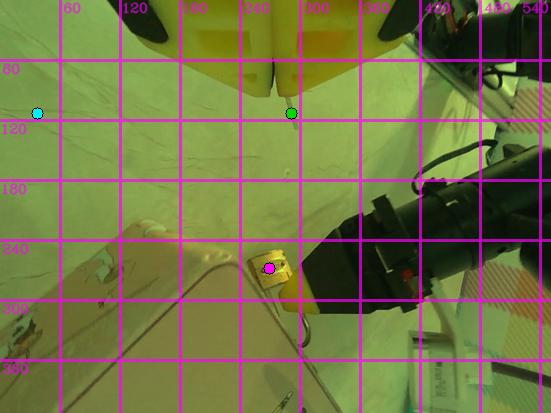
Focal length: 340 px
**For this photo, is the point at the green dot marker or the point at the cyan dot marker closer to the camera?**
point at the cyan dot marker

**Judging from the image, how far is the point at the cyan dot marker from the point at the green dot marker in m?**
0.171

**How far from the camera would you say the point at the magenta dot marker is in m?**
0.259

